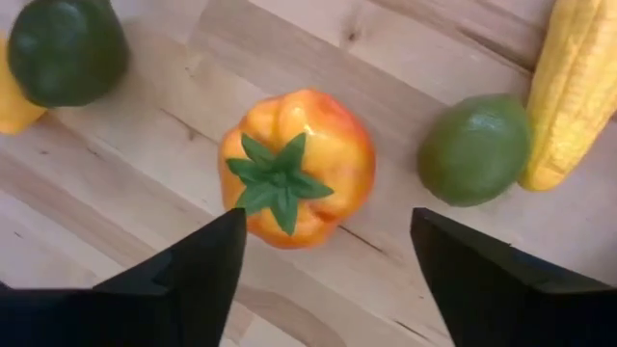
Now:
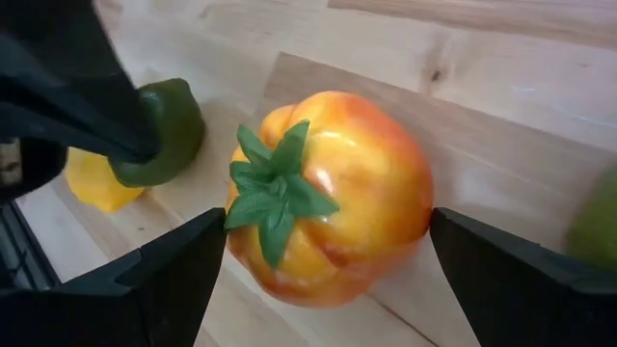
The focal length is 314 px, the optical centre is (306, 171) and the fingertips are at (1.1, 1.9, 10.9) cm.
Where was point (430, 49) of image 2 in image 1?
[349, 15]
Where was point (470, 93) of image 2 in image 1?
[375, 53]
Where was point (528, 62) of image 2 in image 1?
[411, 38]
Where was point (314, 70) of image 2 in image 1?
[251, 10]
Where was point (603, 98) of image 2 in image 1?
[446, 70]
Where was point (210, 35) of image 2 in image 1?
out of view
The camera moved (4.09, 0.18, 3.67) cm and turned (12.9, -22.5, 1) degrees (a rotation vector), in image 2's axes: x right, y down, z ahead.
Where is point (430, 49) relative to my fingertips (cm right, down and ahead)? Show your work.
Same point in image 1: (349, 15)
Lens distortion: small
Corrected for the turn = (349, 15) rotated by (-12.9, 22.5, -1) degrees = (477, 80)
Parallax in x = 477 - 430 = 47 px
Pixels from centre = 477 - 306 = 171 px
Depth = (focal length * move right - pixels from centre * move ahead) / parallax = (314 * 4.09 - 171 * 3.67) / 47 = (1284.26 - 627.57) / 47 = 656.69 / 47 = 14.0 cm
Right of the camera = (x - centre x) * depth / focal length = (430 - 306) * 14.0 / 314 = 5.5 cm
Down from the camera = (y - centre y) * depth / focal length = (49 - 171) * 14.0 / 314 = -5.4 cm
Offset = (right, down, depth) - fingertips = (5.5, -5.4, 14.0) - (1.1, 1.9, 10.9) = (4.4, -7.3, 3.1) cm
If I closed now, would that point be between the fingertips? no
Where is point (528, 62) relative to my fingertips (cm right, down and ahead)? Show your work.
Same point in image 1: (411, 38)
Lens distortion: small, but there's too little parallax to triangulate reliably
Depth by eye: about 12.0 cm
Right of the camera = (x - centre x) * depth / focal length = (528 - 306) * 12.0 / 314 = 8.5 cm
Down from the camera = (y - centre y) * depth / focal length = (62 - 171) * 12.0 / 314 = -4.2 cm
Offset = (right, down, depth) - fingertips = (8.5, -4.2, 12.0) - (1.1, 1.9, 10.9) = (7.4, -6.1, 1.1) cm
If I closed now, would that point be between the fingertips? no
